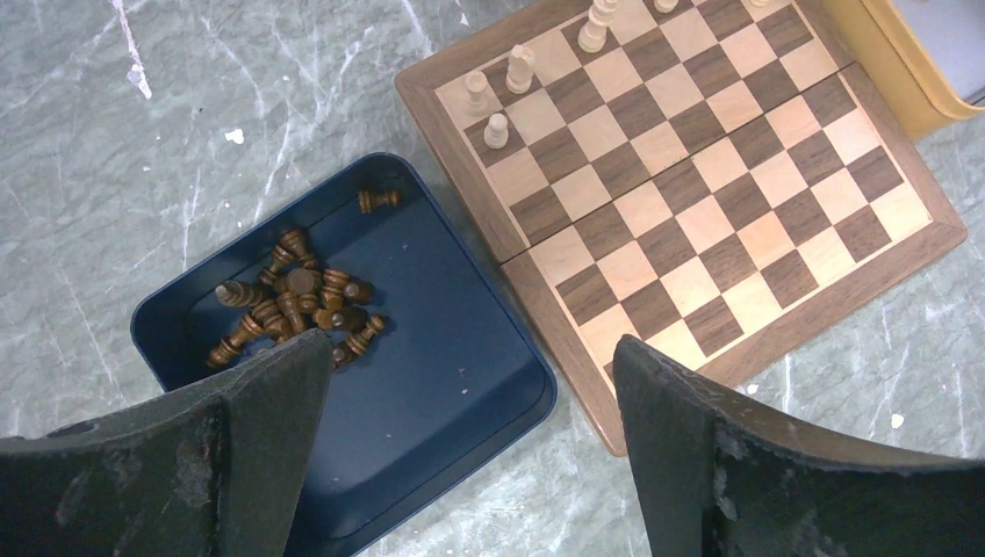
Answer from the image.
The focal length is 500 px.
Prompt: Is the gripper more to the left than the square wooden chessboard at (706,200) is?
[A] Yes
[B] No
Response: A

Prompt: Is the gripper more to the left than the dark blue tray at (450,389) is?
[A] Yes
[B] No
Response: B

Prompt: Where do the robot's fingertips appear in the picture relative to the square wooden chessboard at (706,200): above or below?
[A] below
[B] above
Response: A

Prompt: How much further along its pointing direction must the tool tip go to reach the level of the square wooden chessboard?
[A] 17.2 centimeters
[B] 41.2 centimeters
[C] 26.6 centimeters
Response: A

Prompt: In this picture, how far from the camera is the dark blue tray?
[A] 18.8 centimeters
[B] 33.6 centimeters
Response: B

